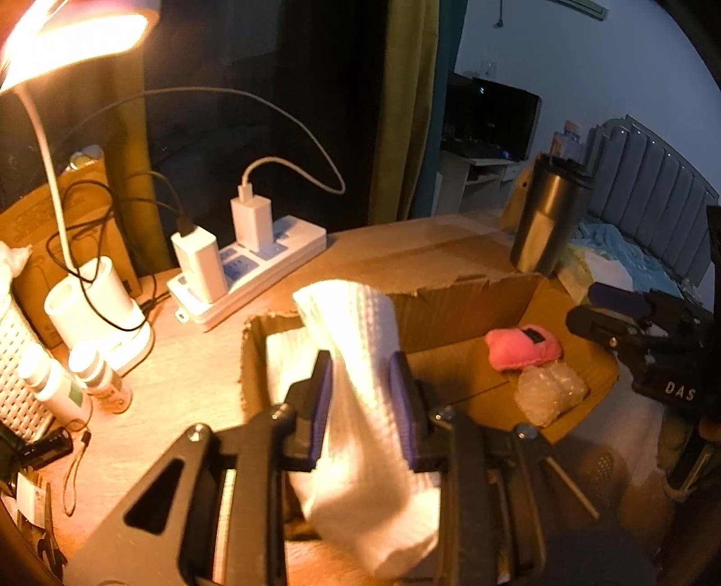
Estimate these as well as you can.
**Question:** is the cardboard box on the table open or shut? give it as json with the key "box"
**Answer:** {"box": "open"}

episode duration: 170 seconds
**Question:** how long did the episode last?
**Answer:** 170 seconds

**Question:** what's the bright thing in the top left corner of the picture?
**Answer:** it's a desk lamp that's switched on.

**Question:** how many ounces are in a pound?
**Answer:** 16 ounces

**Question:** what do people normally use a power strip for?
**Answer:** plugging in several electrical devices

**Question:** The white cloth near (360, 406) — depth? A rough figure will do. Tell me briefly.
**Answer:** Its depth is about 0.11 meters.

